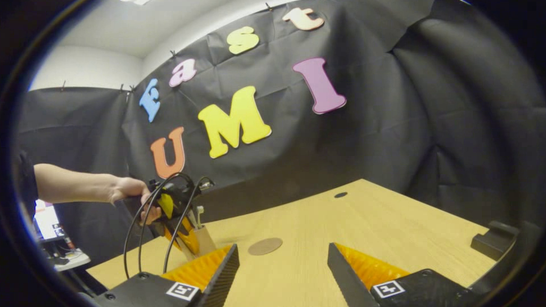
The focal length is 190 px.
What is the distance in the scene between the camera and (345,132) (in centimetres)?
71.9

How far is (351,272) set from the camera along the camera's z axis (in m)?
0.083

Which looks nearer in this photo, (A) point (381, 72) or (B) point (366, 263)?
(B) point (366, 263)

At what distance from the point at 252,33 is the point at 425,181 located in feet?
4.460

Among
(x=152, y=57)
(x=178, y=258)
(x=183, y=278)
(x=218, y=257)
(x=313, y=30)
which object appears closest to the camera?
(x=183, y=278)

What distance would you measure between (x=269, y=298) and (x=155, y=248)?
686mm

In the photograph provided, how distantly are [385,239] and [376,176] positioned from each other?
0.511 meters

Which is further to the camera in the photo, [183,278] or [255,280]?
[255,280]

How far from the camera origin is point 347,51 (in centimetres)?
70.6

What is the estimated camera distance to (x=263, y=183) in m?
0.824

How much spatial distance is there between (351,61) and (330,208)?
0.742 m

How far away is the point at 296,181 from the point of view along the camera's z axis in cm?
78.6

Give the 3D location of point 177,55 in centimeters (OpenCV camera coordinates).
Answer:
(-80.1, -94.2, 115.3)

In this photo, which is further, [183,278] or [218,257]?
[218,257]

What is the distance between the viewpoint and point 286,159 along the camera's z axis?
0.794 m

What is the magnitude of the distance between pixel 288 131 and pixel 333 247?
0.685 m

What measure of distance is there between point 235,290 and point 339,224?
283 millimetres

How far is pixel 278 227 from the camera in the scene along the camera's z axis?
0.502 meters

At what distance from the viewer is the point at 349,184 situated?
0.717m

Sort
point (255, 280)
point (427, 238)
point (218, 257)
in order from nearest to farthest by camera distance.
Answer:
point (218, 257)
point (427, 238)
point (255, 280)

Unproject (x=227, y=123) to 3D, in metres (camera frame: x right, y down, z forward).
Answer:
(-0.234, -0.176, 0.906)

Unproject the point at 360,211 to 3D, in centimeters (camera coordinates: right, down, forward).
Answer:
(22.0, 16.5, 40.2)

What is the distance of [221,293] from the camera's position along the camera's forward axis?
0.078 meters
